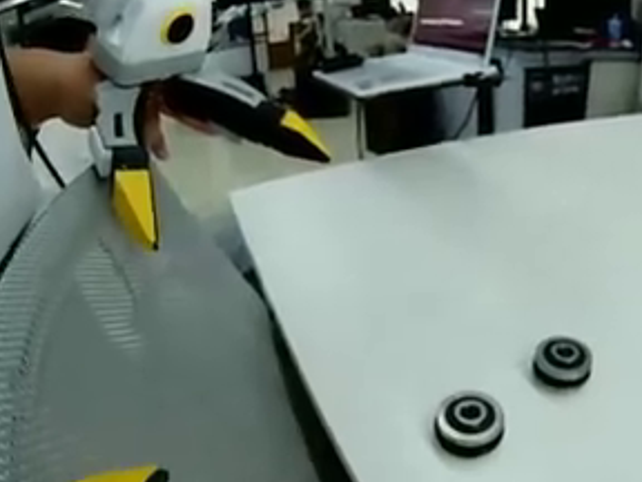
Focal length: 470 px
Say the depth of the spot at pixel (585, 179).
A: 100.2 cm
B: 182.3 cm
C: 55.0 cm
D: 331.9 cm
Answer: C: 55.0 cm
Let me know the depth of the spot at pixel (346, 362).
A: 34.0 cm
B: 101.0 cm
C: 48.9 cm
D: 70.2 cm
Answer: A: 34.0 cm
which one is more distant the spot at pixel (638, 56) or the spot at pixel (433, 59)
A: the spot at pixel (638, 56)
B: the spot at pixel (433, 59)
Answer: A: the spot at pixel (638, 56)
Need depth of the spot at pixel (524, 282) from the camera.
A: 38.6 cm
B: 62.0 cm
Answer: A: 38.6 cm
Is the spot at pixel (629, 282) nearer than 90 cm to the camera or not?
A: Yes
B: No
Answer: A: Yes
Is the spot at pixel (538, 288) nearer than 20 cm to the camera or not?
A: No
B: Yes
Answer: A: No
In three-dimensional space, how far apart are the spot at pixel (638, 56) and the spot at pixel (538, 288)?
A: 1811.6 cm
B: 222.4 cm
C: 900.4 cm
D: 447.5 cm
Answer: B: 222.4 cm
